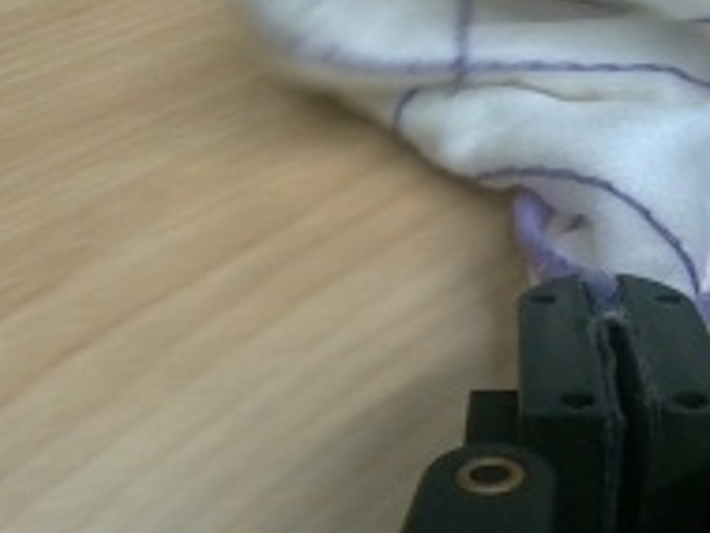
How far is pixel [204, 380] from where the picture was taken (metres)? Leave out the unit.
0.137
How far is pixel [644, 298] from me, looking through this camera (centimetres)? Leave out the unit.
9.5
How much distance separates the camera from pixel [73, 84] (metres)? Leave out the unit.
0.176
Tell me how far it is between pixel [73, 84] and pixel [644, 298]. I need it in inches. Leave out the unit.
4.9
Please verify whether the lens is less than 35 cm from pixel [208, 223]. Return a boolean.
True
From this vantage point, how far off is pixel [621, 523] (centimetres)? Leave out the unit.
7.9
